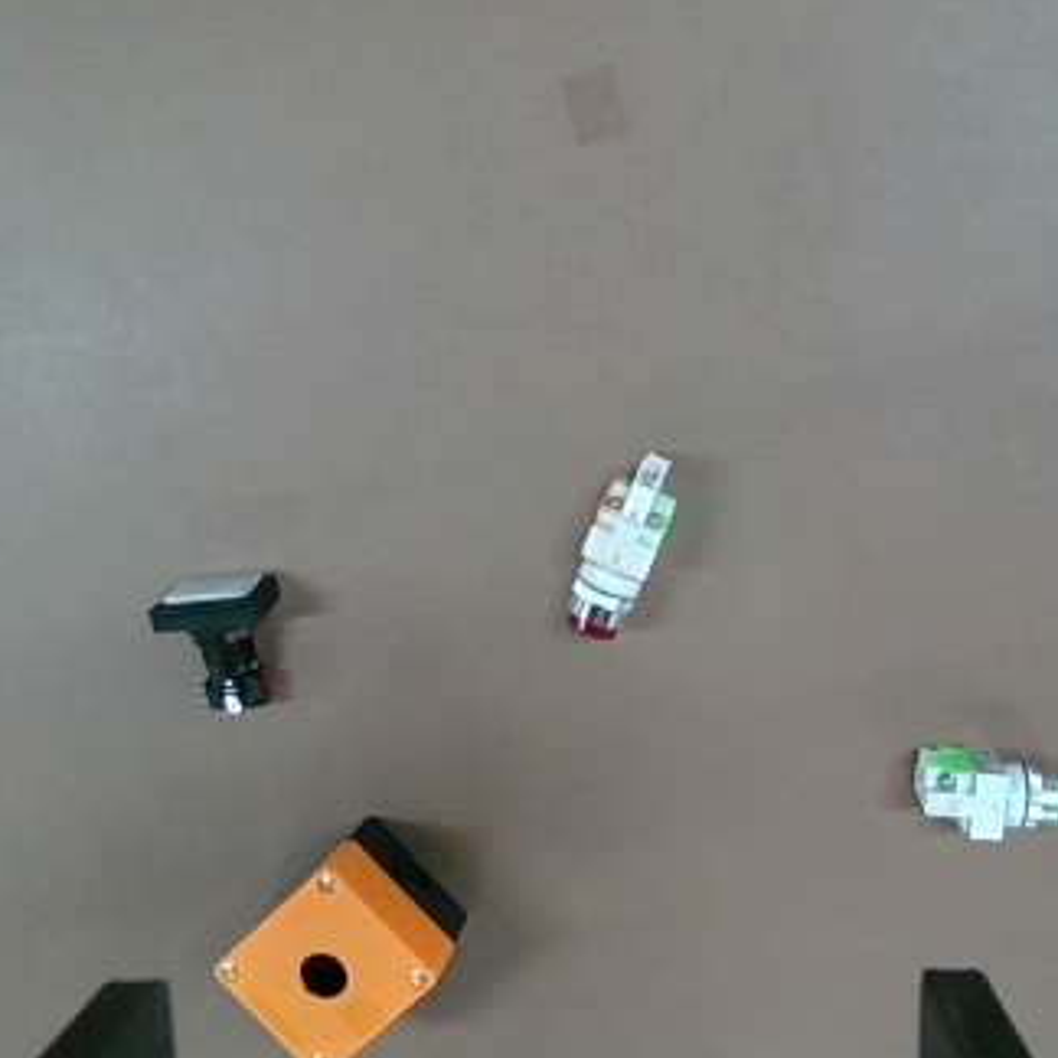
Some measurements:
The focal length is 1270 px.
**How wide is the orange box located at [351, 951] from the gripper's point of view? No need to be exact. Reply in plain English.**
Approximately 0.10 metres.

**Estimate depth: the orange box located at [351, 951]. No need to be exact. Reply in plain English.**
Somewhere near 0.56 metres.

